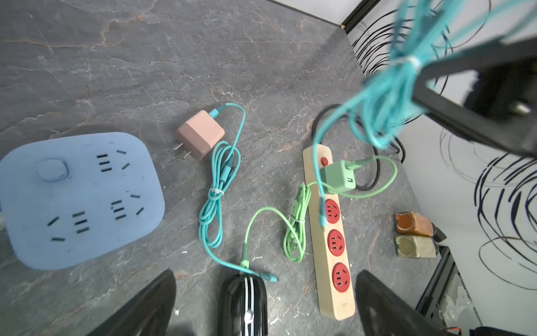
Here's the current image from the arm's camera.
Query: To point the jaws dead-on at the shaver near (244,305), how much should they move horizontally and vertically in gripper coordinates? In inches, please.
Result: Shift 0.9 in left and 4.7 in down.
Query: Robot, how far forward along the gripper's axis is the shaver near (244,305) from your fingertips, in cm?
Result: 5.3 cm ahead.
